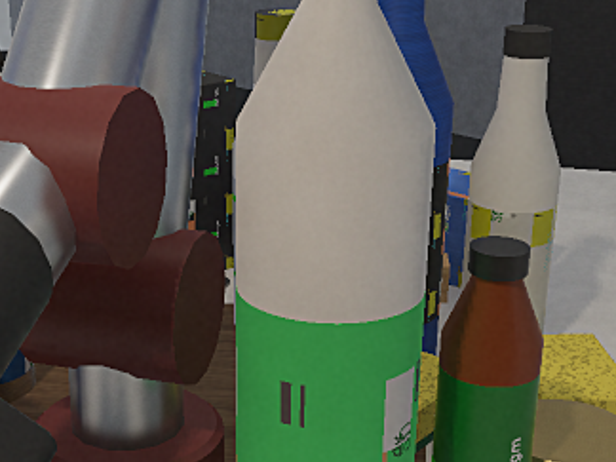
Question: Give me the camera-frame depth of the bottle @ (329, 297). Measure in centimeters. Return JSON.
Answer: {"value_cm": 50.4}

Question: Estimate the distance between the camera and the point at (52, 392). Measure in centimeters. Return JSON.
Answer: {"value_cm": 77.2}

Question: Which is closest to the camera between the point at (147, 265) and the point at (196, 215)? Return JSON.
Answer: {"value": "point at (147, 265)"}

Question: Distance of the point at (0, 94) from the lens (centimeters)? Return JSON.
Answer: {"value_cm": 53.0}

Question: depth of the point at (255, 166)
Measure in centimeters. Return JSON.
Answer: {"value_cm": 50.1}

